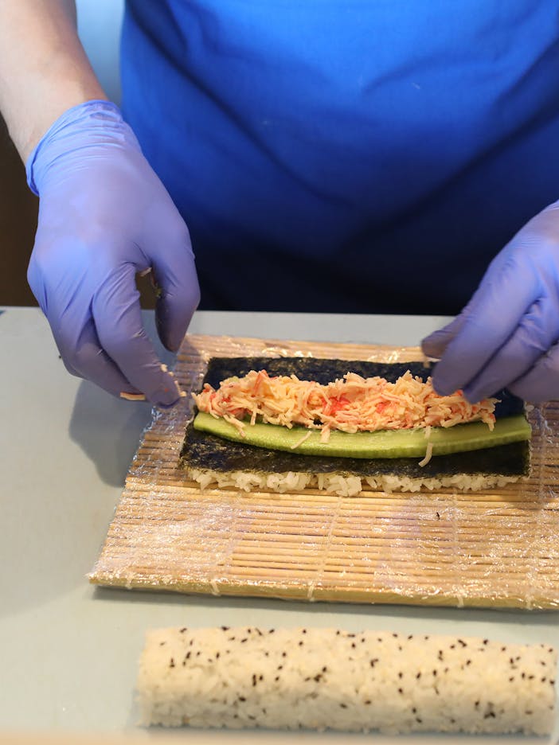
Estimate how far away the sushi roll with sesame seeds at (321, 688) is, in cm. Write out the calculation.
Edge pixels: (137, 675), (556, 688)
True size ≈ 20.1 cm
Apparent size = √((556 - 137)² + (688 - 675)²) = 419 px
Focal length ≈ 1440 px
Depth = focal length · true size / apparent size = 1440 · 20.1 / 419 = 69.1 cm
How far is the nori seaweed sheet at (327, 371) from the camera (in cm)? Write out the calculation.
Edge pixels: (186, 436), (526, 445)
True size ≈ 18.9 cm
Apparent size = √((526 - 186)² + (445 - 436)²) = 340 px
Depth = focal length · true size / apparent size = 1440 · 18.9 / 340 = 80.0 cm
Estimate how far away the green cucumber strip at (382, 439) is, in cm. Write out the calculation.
Edge pixels: (195, 429), (532, 431)
True size ≈ 18.7 cm
Apparent size = √((532 - 195)² + (431 - 429)²) = 337 px
Depth = focal length · true size / apparent size = 1440 · 18.7 / 337 = 79.9 cm
